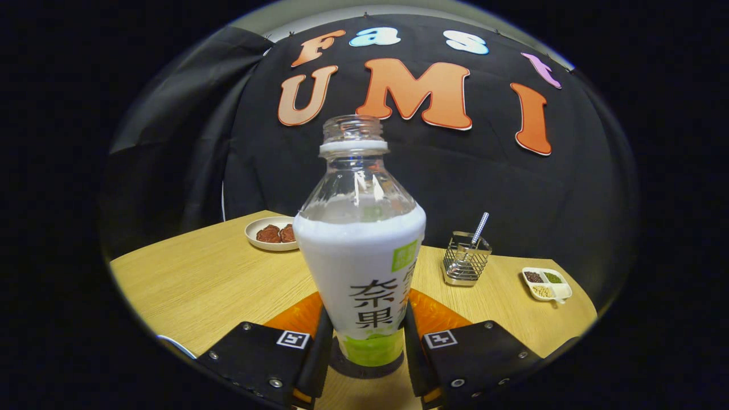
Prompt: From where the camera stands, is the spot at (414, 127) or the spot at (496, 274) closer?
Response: the spot at (496, 274)

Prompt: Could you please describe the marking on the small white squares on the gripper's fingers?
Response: Black-and-white square marker patterns

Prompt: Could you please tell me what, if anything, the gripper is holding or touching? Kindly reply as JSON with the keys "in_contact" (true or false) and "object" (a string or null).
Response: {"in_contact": true, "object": "bottle"}

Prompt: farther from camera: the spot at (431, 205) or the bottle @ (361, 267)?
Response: the spot at (431, 205)

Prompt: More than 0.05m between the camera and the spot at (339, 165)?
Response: yes

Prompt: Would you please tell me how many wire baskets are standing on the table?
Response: One wire basket

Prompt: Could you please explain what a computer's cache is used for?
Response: A cache keeps frequently used data close at hand so that it can be accessed more quickly.

